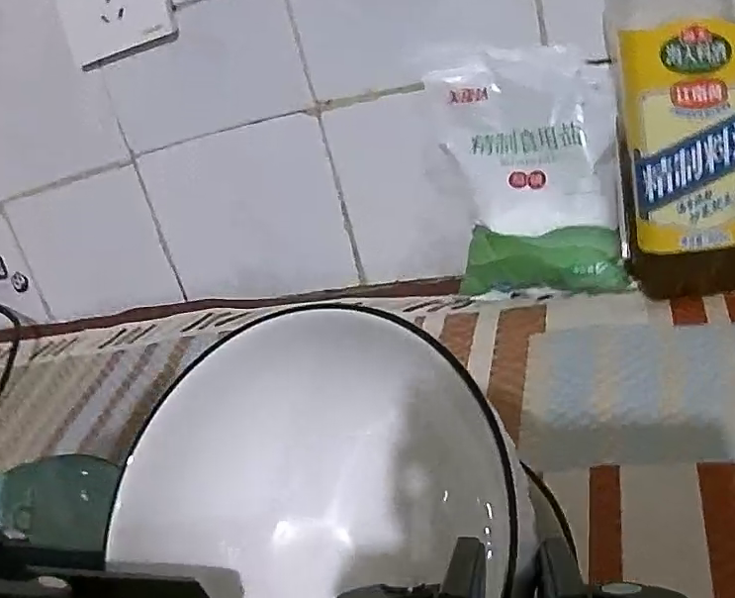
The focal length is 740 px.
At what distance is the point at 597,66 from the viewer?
1.299 ft

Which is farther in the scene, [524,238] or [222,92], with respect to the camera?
[222,92]

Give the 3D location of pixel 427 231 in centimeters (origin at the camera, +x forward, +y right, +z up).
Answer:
(49.7, 4.0, 4.6)

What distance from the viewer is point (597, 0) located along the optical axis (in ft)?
1.28

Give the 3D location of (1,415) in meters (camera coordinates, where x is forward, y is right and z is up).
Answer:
(0.520, -0.289, -0.080)

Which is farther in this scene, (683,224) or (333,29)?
(333,29)

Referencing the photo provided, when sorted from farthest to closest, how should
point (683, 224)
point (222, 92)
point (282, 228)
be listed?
1. point (282, 228)
2. point (222, 92)
3. point (683, 224)

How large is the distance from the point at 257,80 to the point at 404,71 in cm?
9.8

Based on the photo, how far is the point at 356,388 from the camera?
0.585ft

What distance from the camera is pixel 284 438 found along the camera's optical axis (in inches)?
7.42

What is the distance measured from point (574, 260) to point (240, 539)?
0.936ft

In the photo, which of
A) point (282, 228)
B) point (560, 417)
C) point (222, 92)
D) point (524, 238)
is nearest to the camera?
point (560, 417)

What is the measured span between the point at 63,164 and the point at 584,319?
1.328 ft

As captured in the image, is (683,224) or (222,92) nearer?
(683,224)

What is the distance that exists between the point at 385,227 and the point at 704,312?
0.722 feet

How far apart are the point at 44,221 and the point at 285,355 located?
18.54 inches

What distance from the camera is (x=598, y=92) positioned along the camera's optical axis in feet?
1.30

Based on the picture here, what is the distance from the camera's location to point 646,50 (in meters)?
0.34

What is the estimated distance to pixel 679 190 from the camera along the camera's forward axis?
0.37 meters

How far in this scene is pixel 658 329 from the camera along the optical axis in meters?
0.38

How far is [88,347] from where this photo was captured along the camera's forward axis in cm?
56.5

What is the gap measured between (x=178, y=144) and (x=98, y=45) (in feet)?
0.31

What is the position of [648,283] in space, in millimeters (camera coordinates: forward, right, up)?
(405, 161, 11)
